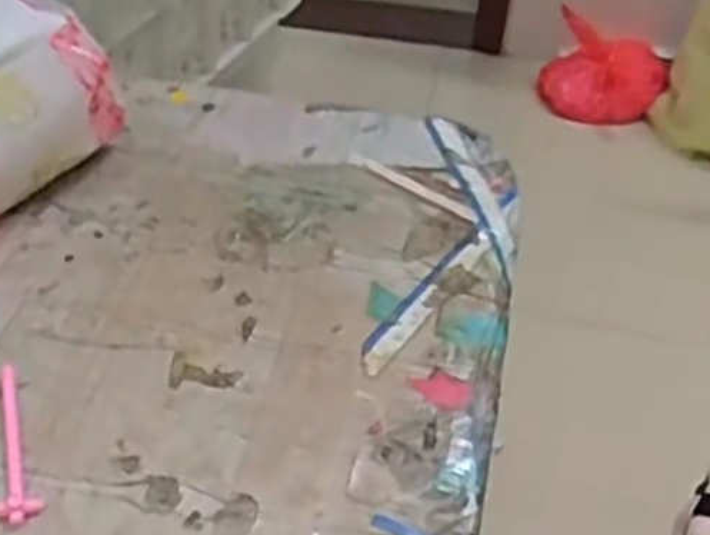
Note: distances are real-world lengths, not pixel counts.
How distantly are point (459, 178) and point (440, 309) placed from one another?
4.56 inches

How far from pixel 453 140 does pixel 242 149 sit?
5.28 inches

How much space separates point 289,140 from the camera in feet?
2.031

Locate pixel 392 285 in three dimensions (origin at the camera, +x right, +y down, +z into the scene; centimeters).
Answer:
(2.0, 1.0, 51.9)

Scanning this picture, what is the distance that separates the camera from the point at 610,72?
2103mm

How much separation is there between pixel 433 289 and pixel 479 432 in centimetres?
9.5

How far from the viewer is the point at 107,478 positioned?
419mm

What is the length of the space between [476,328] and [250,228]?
0.143m

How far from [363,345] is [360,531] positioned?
10.6cm

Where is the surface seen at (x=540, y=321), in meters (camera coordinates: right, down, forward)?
(0.323, 0.093, 1.696)

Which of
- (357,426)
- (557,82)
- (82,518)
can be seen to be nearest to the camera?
(82,518)

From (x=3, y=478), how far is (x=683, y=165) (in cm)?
179.9

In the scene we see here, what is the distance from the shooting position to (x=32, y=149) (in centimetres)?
53.1

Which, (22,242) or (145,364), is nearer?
(145,364)

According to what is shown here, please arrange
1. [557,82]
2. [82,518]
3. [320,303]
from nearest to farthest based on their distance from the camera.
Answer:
[82,518]
[320,303]
[557,82]

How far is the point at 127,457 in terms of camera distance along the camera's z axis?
426 millimetres

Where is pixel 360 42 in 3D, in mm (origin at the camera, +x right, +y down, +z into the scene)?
(12, -506, 2184)

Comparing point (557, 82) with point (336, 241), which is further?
point (557, 82)

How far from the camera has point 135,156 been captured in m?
0.603

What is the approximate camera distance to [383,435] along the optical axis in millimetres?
442

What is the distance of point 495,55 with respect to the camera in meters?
2.301

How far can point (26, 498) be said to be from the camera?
15.98 inches

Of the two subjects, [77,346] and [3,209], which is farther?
[3,209]
